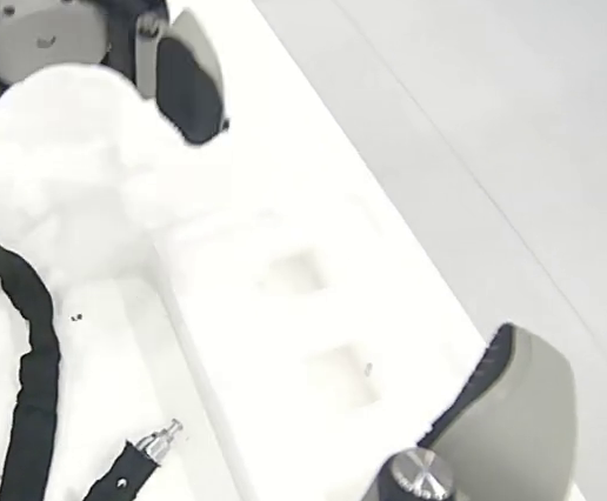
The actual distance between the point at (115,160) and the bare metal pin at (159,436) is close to 26.6 centimetres.
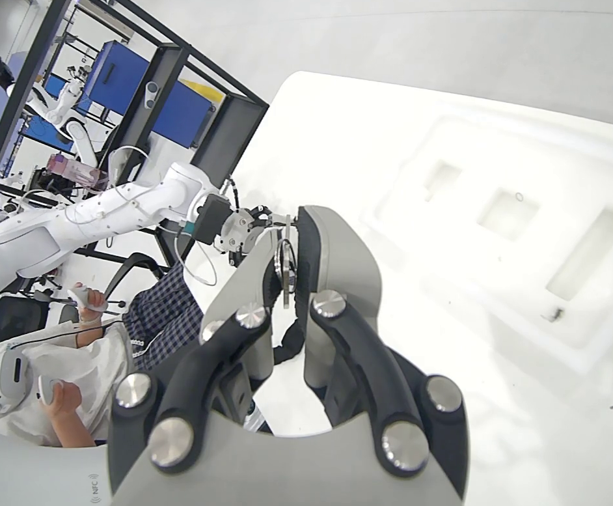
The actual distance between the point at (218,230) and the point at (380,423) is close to 41.7 centimetres.
